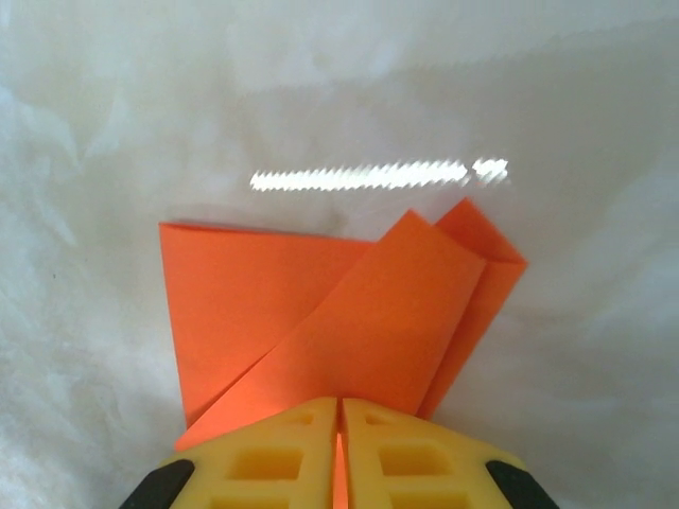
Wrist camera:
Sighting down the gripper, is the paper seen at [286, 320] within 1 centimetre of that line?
no
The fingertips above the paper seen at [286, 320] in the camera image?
no
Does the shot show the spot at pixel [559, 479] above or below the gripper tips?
below
